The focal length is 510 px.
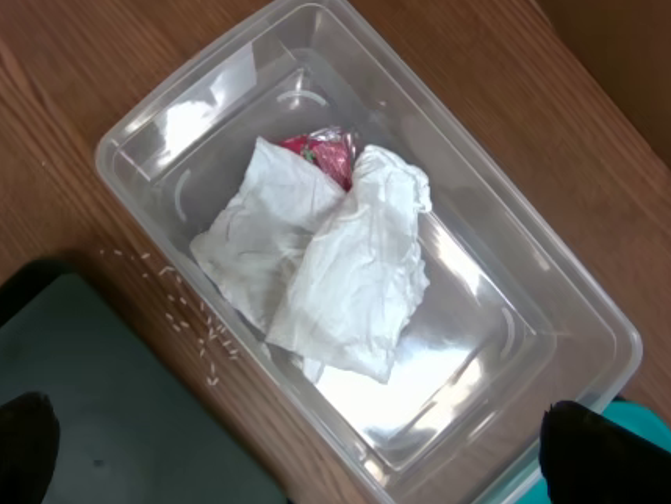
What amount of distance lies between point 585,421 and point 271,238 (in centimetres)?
30.0

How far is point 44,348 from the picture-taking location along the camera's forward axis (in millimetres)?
364

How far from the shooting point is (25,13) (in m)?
0.386

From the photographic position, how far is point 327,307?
0.340 m

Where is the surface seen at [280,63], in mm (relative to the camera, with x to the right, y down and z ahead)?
(-42, -141, 376)

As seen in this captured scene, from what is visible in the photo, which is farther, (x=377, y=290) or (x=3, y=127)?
(x=3, y=127)

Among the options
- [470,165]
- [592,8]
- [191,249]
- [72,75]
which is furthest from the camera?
[592,8]

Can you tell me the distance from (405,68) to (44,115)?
28.0 cm

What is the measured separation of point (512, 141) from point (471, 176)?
0.118m

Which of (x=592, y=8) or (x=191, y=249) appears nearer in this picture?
(x=191, y=249)

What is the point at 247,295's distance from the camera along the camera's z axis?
34.2 cm

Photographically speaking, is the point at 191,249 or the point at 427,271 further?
the point at 427,271

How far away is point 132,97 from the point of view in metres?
0.392

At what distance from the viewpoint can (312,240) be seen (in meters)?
0.366

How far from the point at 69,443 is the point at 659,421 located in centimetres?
45.9

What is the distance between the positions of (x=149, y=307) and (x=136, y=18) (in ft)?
0.769

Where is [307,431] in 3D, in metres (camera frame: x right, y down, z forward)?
(-0.022, 0.137, 0.391)

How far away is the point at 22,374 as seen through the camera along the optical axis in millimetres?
360

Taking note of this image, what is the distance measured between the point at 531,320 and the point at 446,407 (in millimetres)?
97

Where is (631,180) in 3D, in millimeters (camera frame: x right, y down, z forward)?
(254, -61, 450)

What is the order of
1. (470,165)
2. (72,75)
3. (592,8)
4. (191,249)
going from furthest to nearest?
1. (592,8)
2. (72,75)
3. (191,249)
4. (470,165)

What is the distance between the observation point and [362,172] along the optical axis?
0.367 meters

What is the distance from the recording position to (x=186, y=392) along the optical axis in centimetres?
37.7
